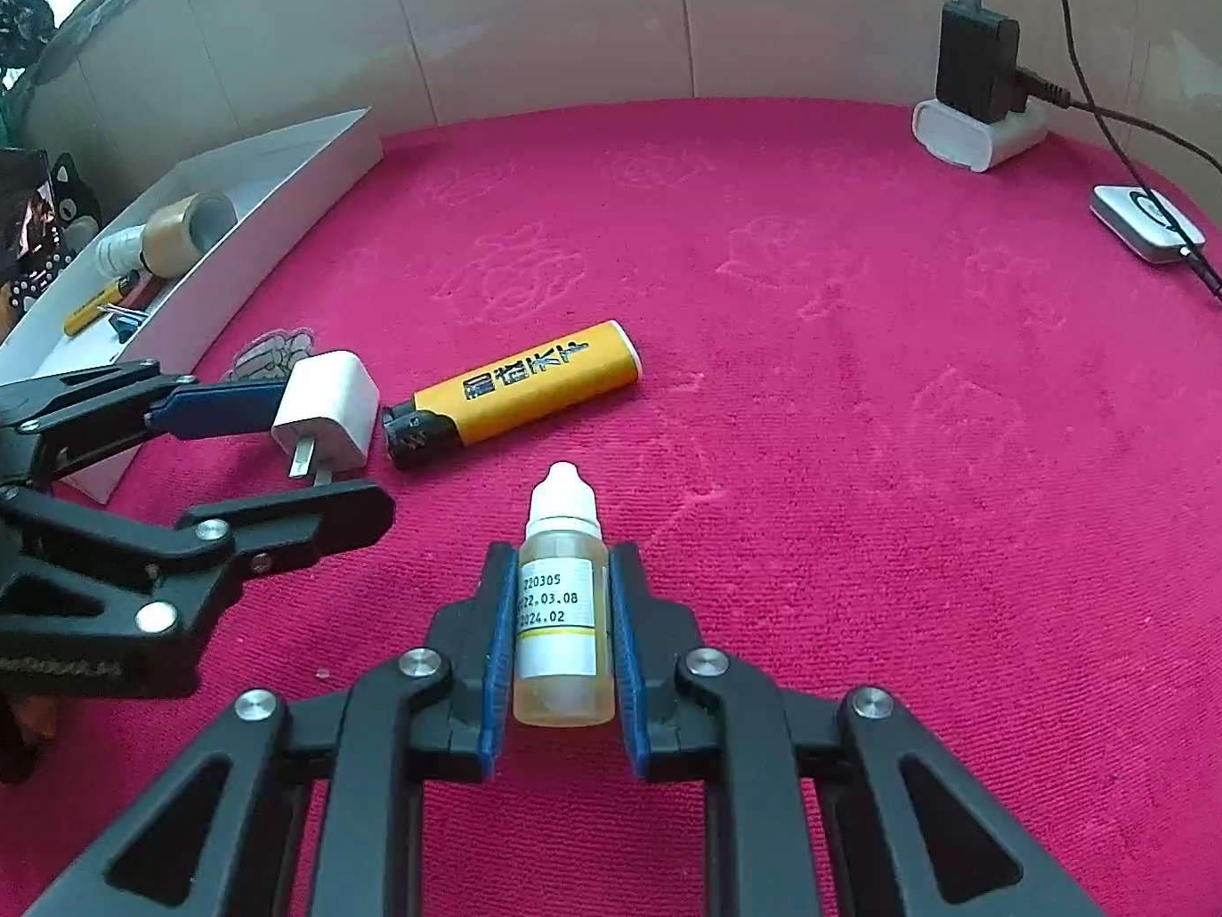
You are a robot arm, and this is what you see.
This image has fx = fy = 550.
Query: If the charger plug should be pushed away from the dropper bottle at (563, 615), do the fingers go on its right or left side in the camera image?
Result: Right.
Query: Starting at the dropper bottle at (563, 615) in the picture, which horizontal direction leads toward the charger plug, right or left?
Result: Left.
